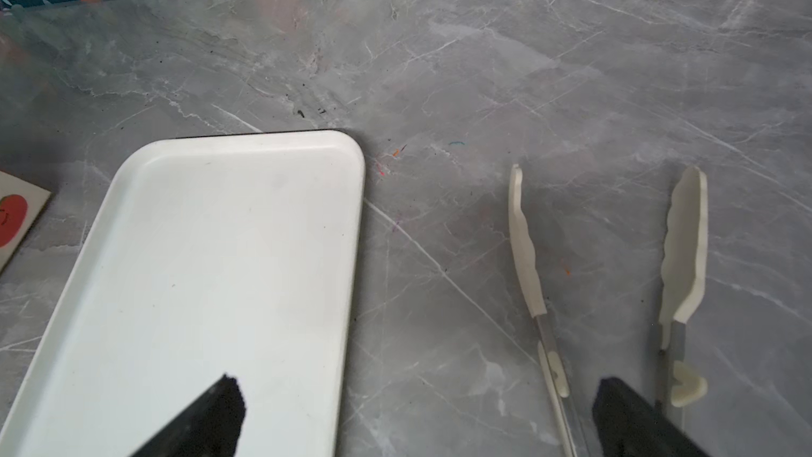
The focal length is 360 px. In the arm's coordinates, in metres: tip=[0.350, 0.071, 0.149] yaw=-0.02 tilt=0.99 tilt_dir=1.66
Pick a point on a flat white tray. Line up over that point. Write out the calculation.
Flat white tray: pixel (211, 270)
Where the gripper would land: (452, 403)
Offset right in the image ≈ -0.175 m
Offset up in the image ≈ 0.084 m
Image right, in the arm's axes = (cos(yaw), sin(yaw)) = (cos(-0.02), sin(-0.02)) = (1.000, -0.020)
Image up, in the arm's axes = (-sin(yaw), cos(yaw)) = (0.020, 1.000)
Move = offset right · image right + offset up · image up = -0.175 · (1.000, -0.020) + 0.084 · (0.020, 1.000) = (-0.173, 0.088) m
Target = tip + move = (0.350, 0.071) + (-0.173, 0.088) = (0.177, 0.159) m
Distance to move = √((-0.173)² + 0.088²) = 0.194 m
Lined up before moving (within 0.02 m)? 0.194 ≥ 0.02, so no
